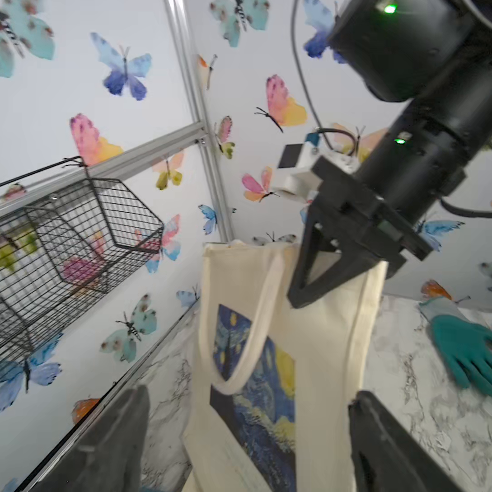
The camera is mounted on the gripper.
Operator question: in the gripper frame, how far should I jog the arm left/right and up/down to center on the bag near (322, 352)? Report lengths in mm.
Move 60mm to the right and 96mm down.

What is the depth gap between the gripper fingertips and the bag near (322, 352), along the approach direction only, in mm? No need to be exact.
106mm more.

